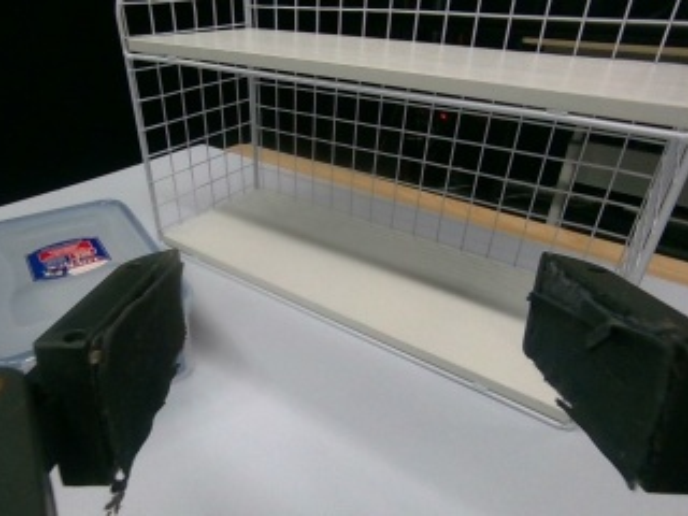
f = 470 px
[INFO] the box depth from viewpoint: 11.9 inches
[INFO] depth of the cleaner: No cleaner in this image
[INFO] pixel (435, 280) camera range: 16.5 inches
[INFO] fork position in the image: Can't see any fork
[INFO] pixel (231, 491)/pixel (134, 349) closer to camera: Pixel (134, 349)
